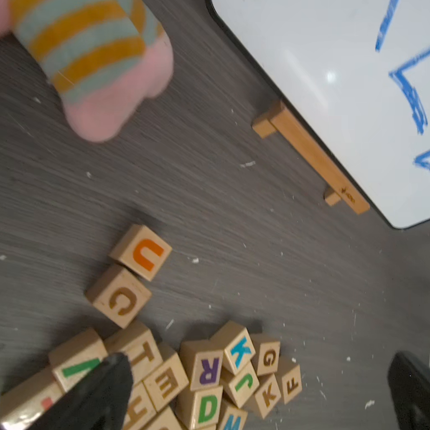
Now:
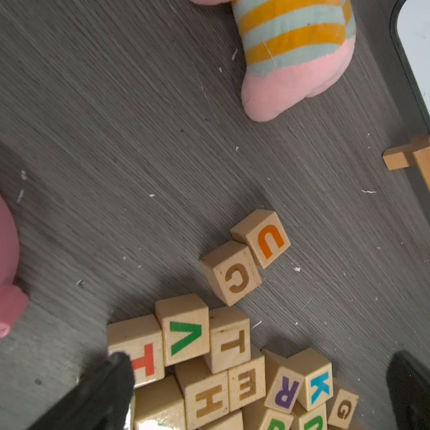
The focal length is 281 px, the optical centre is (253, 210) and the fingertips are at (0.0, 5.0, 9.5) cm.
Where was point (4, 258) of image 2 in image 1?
out of view
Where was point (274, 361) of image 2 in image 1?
[191, 351]
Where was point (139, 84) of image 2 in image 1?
out of view
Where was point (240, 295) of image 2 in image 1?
[132, 313]
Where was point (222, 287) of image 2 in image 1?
[109, 315]
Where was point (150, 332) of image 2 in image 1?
[44, 387]
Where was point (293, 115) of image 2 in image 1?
[143, 119]
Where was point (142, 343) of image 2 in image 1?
[38, 401]
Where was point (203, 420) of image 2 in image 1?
out of view
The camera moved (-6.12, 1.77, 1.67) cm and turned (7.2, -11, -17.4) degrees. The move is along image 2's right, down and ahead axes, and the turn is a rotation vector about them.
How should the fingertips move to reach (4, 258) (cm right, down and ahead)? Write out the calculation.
Match in image 1: out of view, so can't triangulate
Depth ≈ 13.3 cm
Right of the camera ≈ -11.9 cm
Down from the camera ≈ 2.1 cm
From the fingertips = (right, down, depth) − fingertips = (-11.9, 2.1, 13.3) − (0.0, 5.0, 9.5) = (-11.9, -2.9, 3.8) cm
Is that point where the fingertips would close? no
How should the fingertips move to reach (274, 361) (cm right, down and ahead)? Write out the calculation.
Match in image 1: (191, 351)
Lens distortion: small
With the camera's turn undone = (191, 351) rotated by (-7.2, 11, 17.4) degrees = (197, 373)
Disparity in x = 197 − 274 = -77 px
Pixels from centre = 197 − 253 = -56 px
Depth = (focal length × move right − pixels from centre × move ahead) ÷ disparity = (281 × (-6.12) − (-56) × 1.67) ÷ (-77) = (-1719.72 − (-93.52)) ÷ (-77) = -1626.2 ÷ (-77) = 21.1 cm
Right of the camera ≈ 1.6 cm
Down from the camera ≈ 10.6 cm
From the fingertips = (right, down, depth) − fingertips = (1.6, 10.6, 21.1) − (0.0, 5.0, 9.5) = (1.6, 5.6, 11.6) cm
Is that point where the fingertips would close? no
